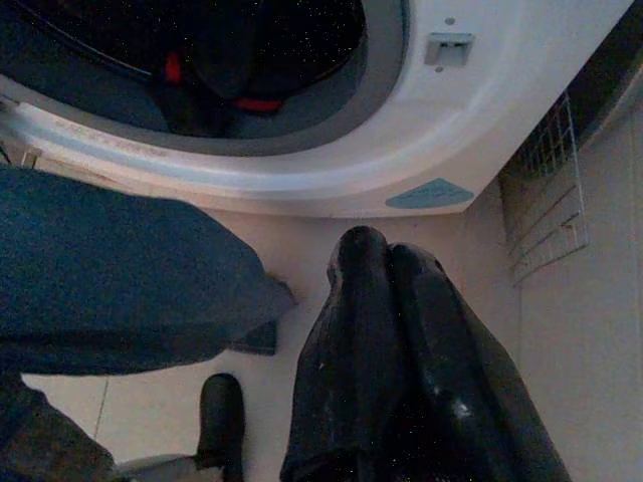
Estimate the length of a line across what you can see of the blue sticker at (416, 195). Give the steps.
True size ~ 9.3 cm
Edge pixels: (386, 201), (463, 188)
Size in pixels = sqrt((463 - 386)**2 + (201 - 188)**2) = 78 px
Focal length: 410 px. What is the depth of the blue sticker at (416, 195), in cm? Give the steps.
Depth = focal length * true size / size in pixels = 410 * 9.3 / 78 = 48.9 cm
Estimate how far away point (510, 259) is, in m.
0.616
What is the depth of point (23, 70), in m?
0.358
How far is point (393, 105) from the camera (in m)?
0.298
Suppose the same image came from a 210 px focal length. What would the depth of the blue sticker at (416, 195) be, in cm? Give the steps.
Depth = focal length * true size / size in pixels = 210 * 9.3 / 78 = 25.0 cm
